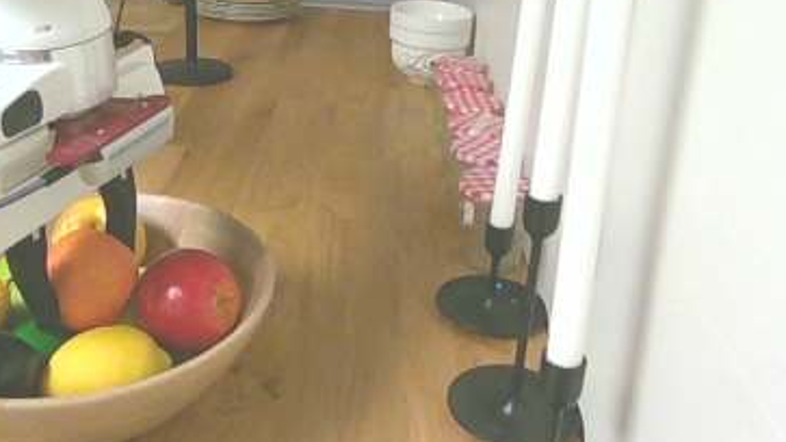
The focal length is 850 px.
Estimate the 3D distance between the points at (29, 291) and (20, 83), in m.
0.166
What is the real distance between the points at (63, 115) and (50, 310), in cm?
14.9
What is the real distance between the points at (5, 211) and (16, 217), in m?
0.011
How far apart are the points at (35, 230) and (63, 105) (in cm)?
9.9
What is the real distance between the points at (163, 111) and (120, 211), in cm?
8.3
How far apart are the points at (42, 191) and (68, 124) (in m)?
0.049
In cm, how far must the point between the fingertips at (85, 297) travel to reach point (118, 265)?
3.6
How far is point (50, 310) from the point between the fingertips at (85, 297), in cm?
4.8
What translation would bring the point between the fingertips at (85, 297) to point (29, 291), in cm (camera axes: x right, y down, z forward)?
-2.4, -1.7, -5.4
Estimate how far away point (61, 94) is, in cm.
53.3
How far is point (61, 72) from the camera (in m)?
0.530
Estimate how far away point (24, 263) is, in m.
0.577
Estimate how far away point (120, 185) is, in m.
0.644
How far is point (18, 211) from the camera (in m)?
0.549
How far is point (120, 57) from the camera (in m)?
0.627
